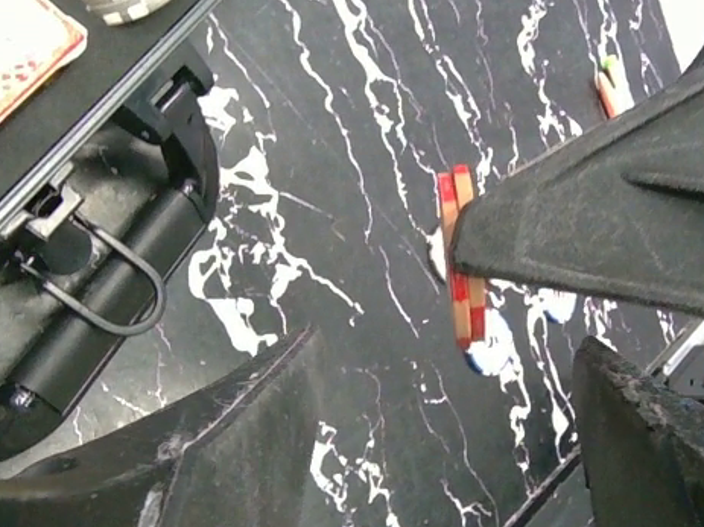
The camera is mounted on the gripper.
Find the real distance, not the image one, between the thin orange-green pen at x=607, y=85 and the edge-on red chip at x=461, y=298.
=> approx. 44.1 cm
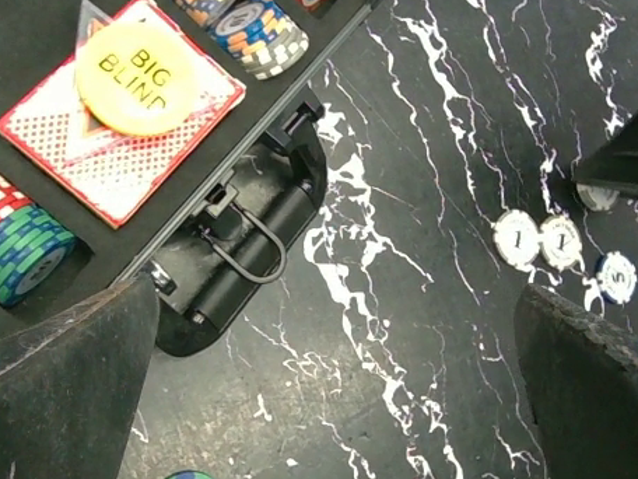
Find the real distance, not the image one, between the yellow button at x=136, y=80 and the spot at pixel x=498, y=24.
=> approx. 29.5 cm
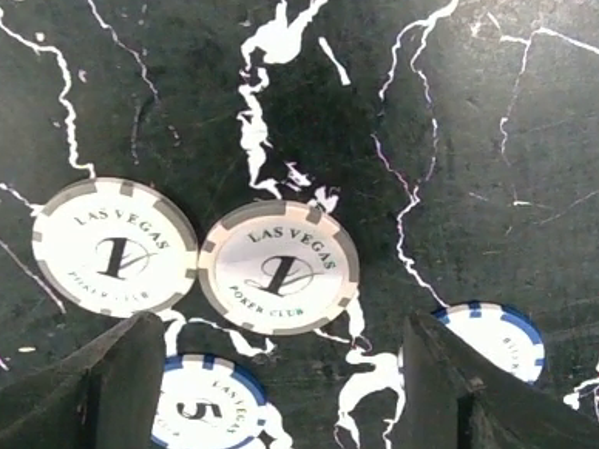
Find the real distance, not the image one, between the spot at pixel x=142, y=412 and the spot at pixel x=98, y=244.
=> approx. 5.0 cm
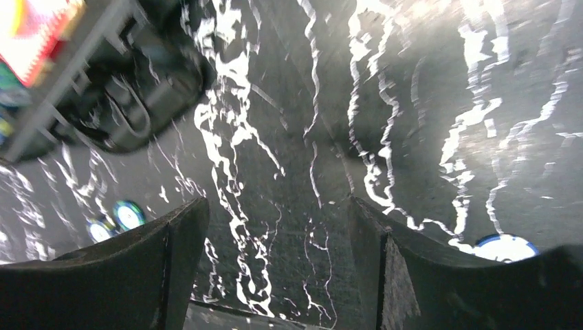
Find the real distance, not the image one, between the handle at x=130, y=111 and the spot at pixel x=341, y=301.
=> approx. 24.3 cm
